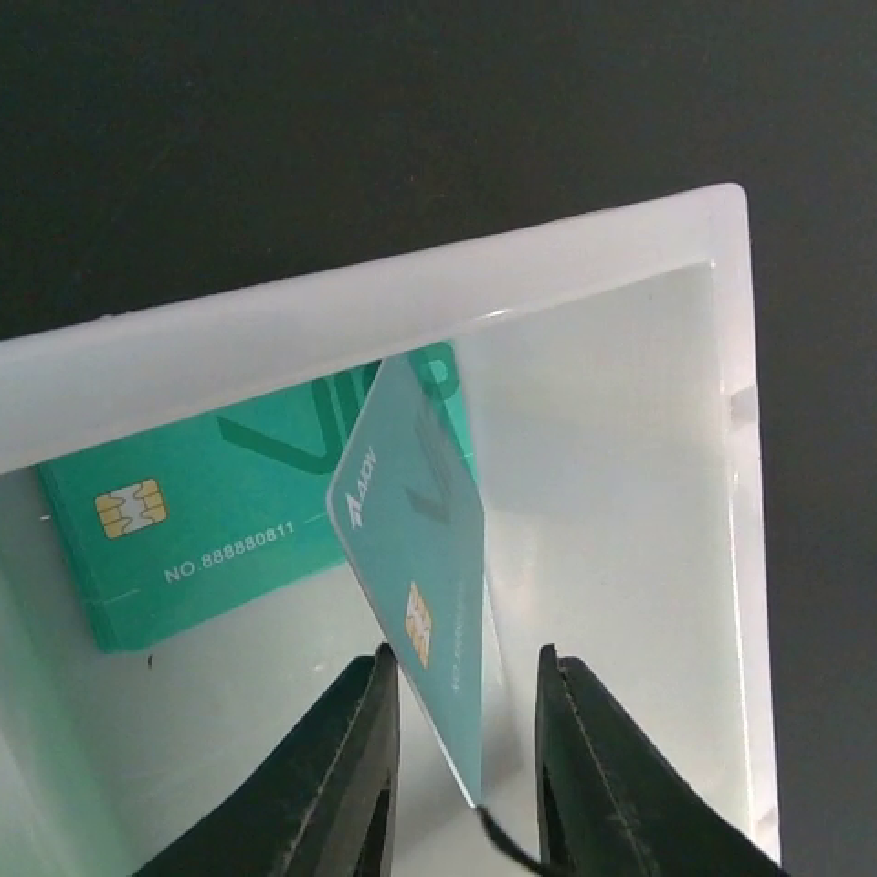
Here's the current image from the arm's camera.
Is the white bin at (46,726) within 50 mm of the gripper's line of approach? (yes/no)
No.

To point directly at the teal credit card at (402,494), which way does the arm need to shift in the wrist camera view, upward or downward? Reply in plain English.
Go up to aim at the teal credit card at (402,494).

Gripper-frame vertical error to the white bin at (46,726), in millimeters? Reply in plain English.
The up/down offset of the white bin at (46,726) from the tool axis, in the gripper's frame, is 33 mm down.

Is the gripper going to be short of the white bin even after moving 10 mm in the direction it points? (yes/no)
Yes.

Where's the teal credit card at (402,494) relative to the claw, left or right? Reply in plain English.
Left for the teal credit card at (402,494).

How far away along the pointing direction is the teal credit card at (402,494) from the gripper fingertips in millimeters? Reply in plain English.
Something like 31 mm.

